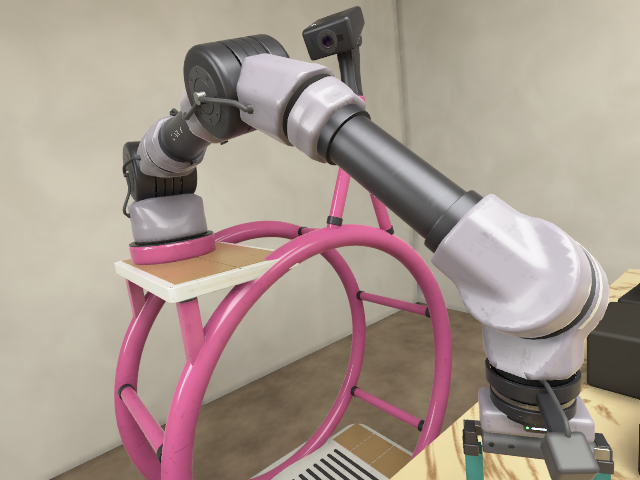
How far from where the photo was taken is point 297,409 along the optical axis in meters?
1.93

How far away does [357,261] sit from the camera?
8.971 feet

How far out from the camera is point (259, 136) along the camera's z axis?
7.143 feet

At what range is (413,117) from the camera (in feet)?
9.52

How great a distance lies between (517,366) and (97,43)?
1.99 meters

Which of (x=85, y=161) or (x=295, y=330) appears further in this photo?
(x=295, y=330)

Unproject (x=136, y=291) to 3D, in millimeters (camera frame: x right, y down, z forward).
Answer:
(-418, 117, 879)

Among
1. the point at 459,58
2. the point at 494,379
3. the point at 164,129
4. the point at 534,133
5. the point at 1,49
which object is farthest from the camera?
the point at 459,58

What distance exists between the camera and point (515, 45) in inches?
89.45

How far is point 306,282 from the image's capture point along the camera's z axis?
245.5cm

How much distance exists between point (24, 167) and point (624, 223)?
2829mm

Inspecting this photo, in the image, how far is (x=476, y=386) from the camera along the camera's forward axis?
1.95 m

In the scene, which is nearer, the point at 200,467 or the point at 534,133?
the point at 200,467

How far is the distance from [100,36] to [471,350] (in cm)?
249.4

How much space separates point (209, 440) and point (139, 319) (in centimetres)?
115.9

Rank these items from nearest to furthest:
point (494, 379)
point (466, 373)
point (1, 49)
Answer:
1. point (494, 379)
2. point (1, 49)
3. point (466, 373)

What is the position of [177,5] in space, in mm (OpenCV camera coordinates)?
(-684, -1126, 1853)

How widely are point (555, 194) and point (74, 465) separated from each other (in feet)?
9.26

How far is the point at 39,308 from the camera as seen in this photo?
1.58 meters

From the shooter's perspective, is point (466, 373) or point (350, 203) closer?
point (466, 373)

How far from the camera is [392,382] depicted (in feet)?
6.79

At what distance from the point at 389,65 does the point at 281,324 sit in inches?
78.54

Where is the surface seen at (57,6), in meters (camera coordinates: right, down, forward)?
(-1.060, -0.943, 1.558)
